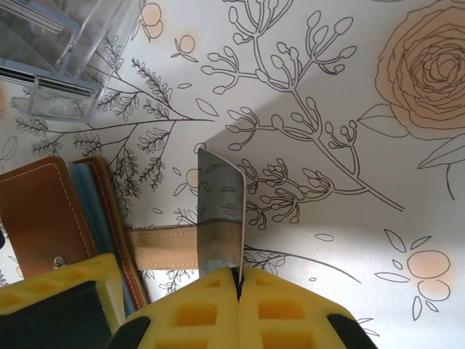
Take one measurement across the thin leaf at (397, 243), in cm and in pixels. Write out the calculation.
True size ≈ 1.0 cm
Opposite edges: (384, 230), (405, 251)
Size in the image = sqrt((405 - 384)^2 + (251 - 230)^2) = 30 px
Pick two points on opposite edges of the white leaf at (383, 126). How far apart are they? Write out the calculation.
True size ≈ 1.2 cm
Opposite edges: (370, 109), (391, 137)
Size in the image = sqrt((391 - 370)^2 + (137 - 109)^2) = 35 px
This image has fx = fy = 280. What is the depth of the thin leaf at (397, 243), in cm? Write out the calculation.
Distance = focal length * true size / size in the image = 280 * 1.0 / 30 = 9.3 cm
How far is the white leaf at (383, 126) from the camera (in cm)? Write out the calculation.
Distance = focal length * true size / size in the image = 280 * 1.2 / 35 = 9.6 cm
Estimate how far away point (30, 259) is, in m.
0.15
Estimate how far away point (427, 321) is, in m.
0.10
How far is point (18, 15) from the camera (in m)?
0.09
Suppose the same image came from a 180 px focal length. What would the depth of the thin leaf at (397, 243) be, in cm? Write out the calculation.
Distance = focal length * true size / size in the image = 180 * 1.0 / 30 = 6.0 cm
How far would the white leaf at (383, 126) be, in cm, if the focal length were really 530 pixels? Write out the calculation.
Distance = focal length * true size / size in the image = 530 * 1.2 / 35 = 18.2 cm
